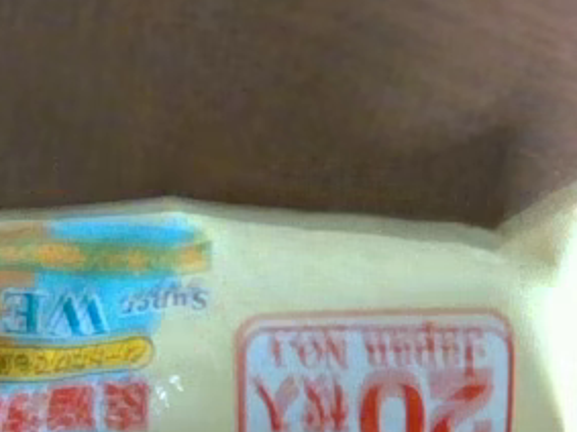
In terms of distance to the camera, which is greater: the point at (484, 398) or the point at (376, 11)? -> The point at (376, 11).
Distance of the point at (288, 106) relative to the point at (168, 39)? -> 25 millimetres.
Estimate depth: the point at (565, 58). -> 129 millimetres.
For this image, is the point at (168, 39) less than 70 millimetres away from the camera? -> No.
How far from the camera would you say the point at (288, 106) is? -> 122 millimetres.
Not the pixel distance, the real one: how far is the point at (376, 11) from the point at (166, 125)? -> 44 millimetres.
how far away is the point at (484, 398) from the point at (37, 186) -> 82 millimetres.
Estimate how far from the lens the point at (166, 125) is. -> 119 millimetres.
